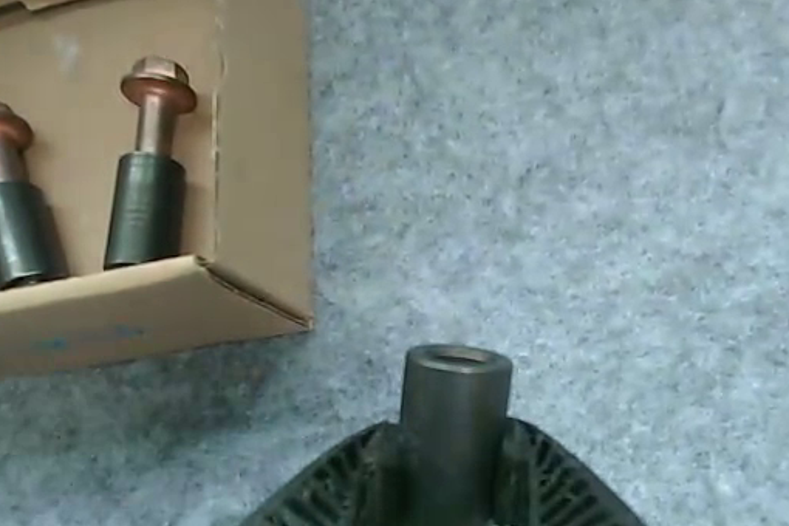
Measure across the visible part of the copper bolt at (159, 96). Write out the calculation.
Actual size ~ 2.6 cm
Endpoints: (150, 57), (171, 146)
Apparent size = sqrt((171 - 150)**2 + (146 - 57)**2) = 91 px
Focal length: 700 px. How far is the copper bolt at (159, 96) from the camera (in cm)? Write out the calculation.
Distance from the camera = focal length * actual size / apparent size = 700 * 2.6 / 91 = 20.0 cm
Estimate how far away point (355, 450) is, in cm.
11.4
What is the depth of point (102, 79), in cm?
23.1
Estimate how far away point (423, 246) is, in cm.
19.3
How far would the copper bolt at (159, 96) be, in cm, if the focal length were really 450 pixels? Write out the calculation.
Distance from the camera = focal length * actual size / apparent size = 450 * 2.6 / 91 = 12.9 cm
